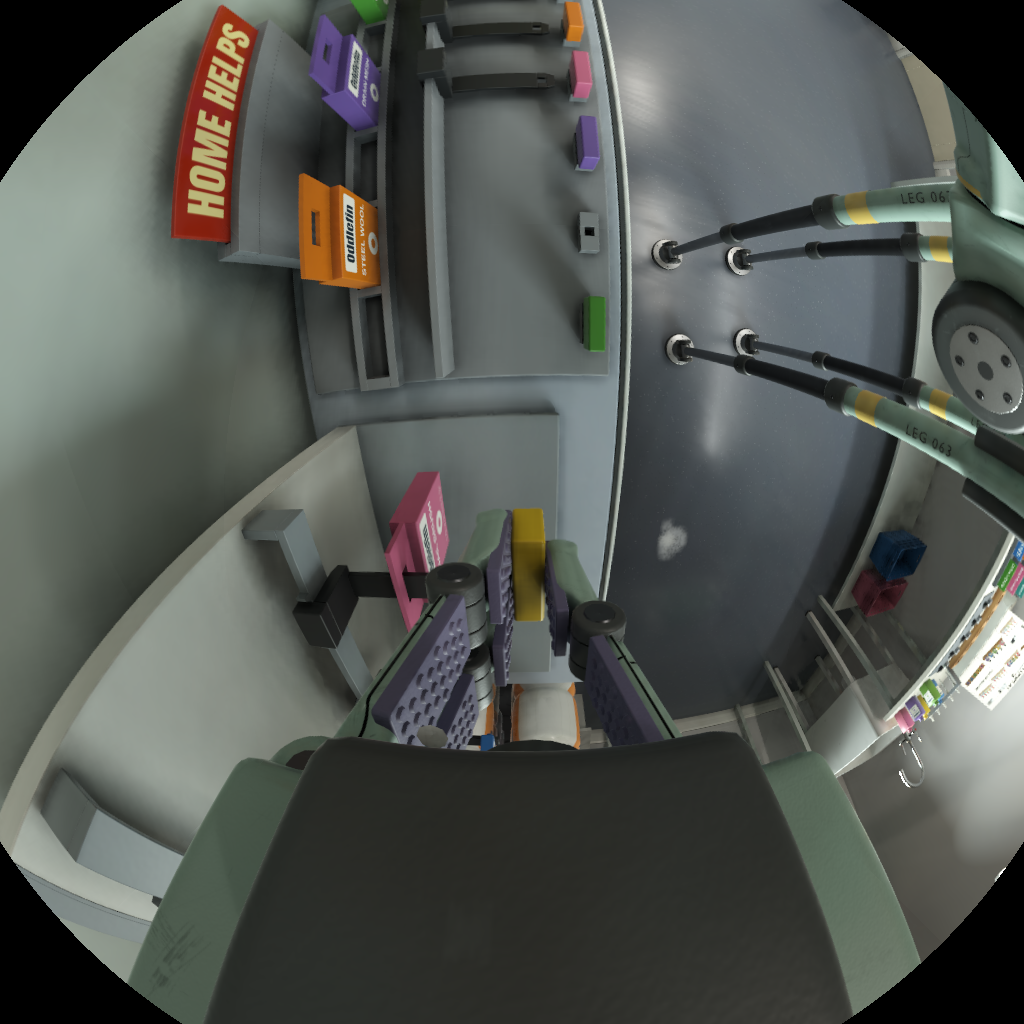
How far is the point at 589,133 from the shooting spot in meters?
0.15

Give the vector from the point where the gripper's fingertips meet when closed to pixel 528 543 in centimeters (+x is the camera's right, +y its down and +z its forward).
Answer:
(0.0, -1.5, -0.6)

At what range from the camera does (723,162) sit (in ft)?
2.07

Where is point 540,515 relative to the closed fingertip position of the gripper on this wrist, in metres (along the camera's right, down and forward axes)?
(0.005, -0.024, 0.008)

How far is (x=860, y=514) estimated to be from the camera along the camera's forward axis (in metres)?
1.23

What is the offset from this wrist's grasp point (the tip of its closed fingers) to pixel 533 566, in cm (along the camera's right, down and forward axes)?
(0.2, -0.6, -0.2)

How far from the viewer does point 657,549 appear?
1.33 m

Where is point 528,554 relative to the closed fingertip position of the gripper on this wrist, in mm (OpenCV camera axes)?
(0, -11, -4)

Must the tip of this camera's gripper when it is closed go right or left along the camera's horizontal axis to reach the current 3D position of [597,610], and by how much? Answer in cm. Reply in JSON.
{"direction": "right", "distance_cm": 1.7}

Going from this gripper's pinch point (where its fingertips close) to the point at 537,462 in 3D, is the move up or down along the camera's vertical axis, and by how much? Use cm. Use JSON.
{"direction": "up", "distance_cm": 6.8}

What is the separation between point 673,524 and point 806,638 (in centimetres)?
146.8

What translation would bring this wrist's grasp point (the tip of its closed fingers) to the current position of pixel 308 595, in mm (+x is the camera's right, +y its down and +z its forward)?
(-116, 20, 44)

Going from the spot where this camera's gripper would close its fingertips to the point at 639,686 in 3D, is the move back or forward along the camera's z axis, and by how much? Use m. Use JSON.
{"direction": "back", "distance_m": 0.062}

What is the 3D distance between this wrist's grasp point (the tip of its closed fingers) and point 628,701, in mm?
69

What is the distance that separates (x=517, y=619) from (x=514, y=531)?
0.04m

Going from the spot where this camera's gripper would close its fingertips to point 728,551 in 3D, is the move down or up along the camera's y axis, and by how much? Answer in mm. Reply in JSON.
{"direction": "down", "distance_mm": 138}

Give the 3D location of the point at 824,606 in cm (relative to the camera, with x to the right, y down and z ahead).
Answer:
(166.9, 50.5, 141.6)

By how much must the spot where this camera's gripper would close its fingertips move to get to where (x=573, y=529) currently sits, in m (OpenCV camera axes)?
(0.054, -0.008, 0.225)

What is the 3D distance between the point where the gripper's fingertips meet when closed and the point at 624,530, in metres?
1.23
